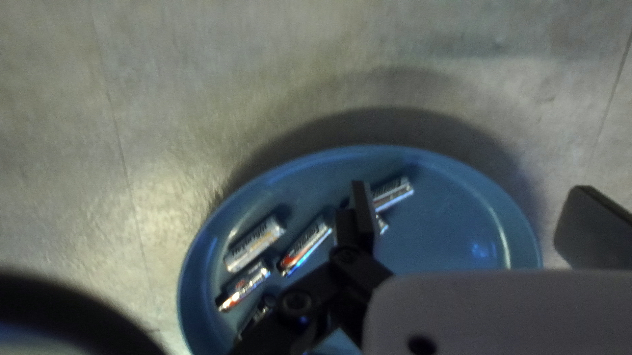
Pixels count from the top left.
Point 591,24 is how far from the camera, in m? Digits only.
0.200

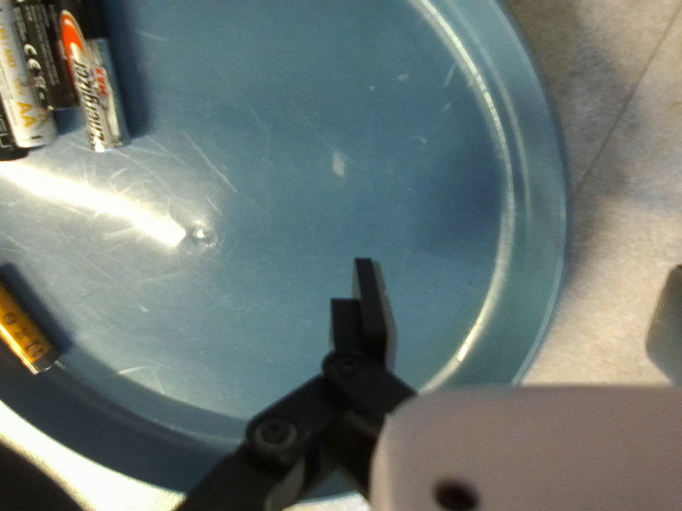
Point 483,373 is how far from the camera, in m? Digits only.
0.205

